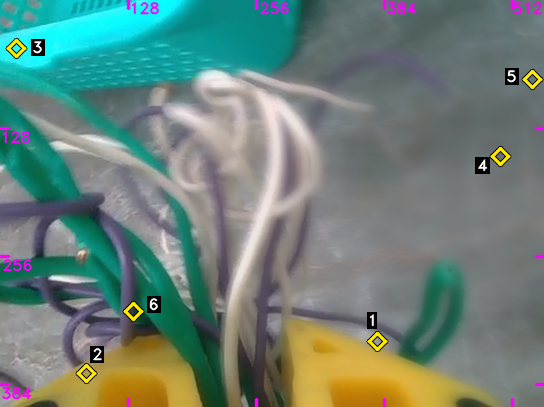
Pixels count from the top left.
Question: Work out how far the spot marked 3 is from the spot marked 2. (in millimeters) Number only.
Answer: 128

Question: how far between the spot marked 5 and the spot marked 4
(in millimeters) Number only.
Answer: 31

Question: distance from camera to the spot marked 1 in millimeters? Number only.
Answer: 187

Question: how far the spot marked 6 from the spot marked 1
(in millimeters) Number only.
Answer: 131

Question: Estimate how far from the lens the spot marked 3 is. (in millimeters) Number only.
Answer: 156

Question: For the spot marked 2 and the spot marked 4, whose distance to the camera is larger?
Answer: spot marked 4

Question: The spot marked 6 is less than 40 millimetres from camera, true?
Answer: No

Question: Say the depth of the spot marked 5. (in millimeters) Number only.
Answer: 177

